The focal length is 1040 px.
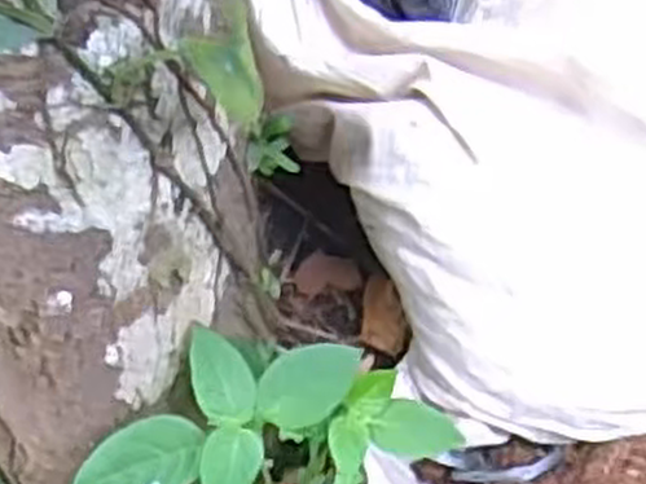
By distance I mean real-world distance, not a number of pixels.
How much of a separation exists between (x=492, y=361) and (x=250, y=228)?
0.720 feet

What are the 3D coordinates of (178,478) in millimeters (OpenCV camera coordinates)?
(-99, 163, 741)

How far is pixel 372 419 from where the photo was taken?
0.758 metres

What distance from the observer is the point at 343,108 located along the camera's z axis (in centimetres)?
83.4

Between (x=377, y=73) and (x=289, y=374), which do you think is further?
(x=377, y=73)

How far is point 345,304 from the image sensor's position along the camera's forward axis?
0.996 m

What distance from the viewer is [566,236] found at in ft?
2.559

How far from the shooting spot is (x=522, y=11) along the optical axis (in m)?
0.940

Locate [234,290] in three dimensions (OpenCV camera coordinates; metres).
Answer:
(-0.068, 0.038, 0.829)

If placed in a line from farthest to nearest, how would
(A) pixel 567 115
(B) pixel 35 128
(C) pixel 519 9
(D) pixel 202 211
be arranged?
(C) pixel 519 9, (A) pixel 567 115, (D) pixel 202 211, (B) pixel 35 128

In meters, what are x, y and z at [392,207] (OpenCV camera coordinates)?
(0.055, -0.027, 0.806)

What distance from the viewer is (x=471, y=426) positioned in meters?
0.887

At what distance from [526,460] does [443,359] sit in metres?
0.106

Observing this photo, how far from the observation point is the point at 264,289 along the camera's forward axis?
878mm

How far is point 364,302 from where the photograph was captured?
3.248 feet

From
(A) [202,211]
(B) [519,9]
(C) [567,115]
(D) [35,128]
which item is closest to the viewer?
(D) [35,128]

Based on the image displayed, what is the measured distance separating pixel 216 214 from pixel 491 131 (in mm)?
222

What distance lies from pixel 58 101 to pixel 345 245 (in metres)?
0.449

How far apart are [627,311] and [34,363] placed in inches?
16.90

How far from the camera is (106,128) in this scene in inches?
24.82

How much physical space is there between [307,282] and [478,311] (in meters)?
0.245

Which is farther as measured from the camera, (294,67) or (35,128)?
(294,67)
